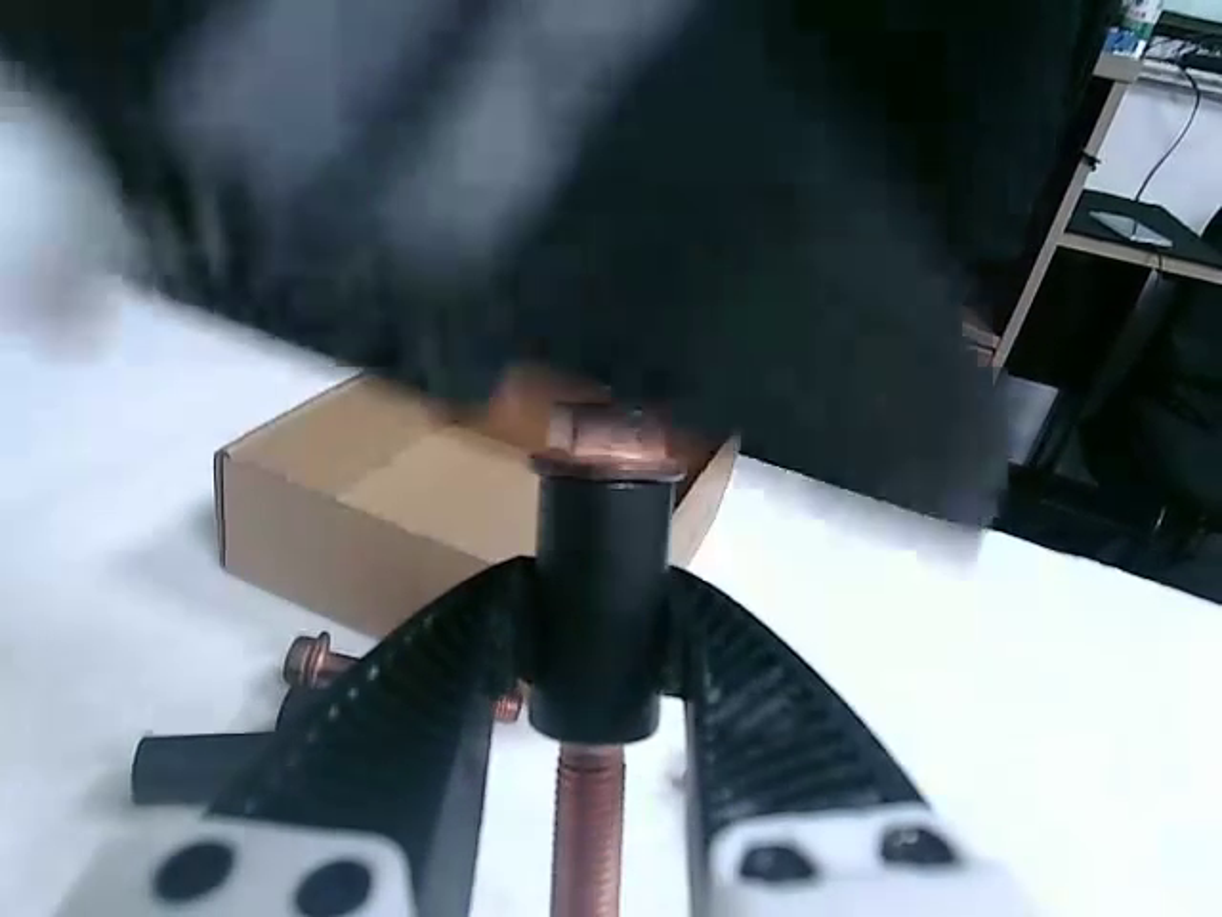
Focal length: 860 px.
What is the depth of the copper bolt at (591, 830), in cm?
14.1
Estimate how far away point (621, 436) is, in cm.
12.5
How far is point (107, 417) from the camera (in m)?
0.366
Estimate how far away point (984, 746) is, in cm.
32.0
